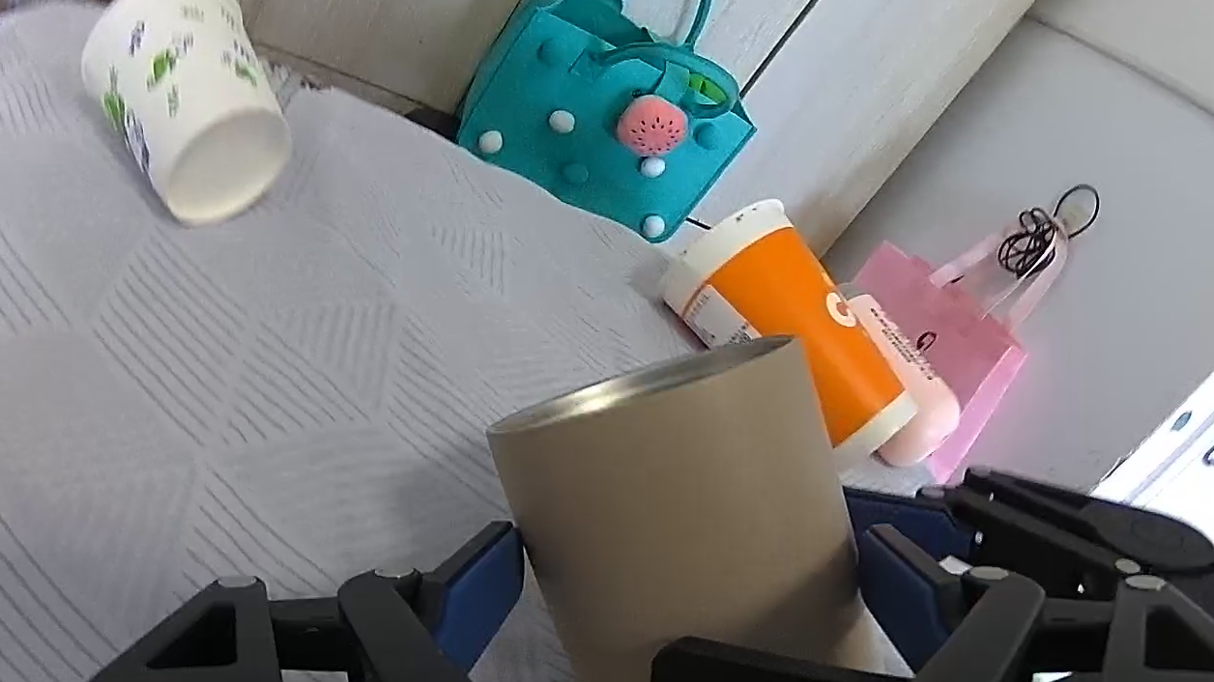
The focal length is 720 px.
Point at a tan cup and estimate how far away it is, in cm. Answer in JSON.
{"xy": [674, 497], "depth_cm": 12.5}
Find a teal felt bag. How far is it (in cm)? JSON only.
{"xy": [615, 118], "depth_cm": 74.5}
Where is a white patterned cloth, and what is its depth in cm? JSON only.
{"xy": [142, 406], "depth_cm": 15.3}
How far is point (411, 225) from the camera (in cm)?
29.7
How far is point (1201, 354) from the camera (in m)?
0.707
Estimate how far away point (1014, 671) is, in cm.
7.5
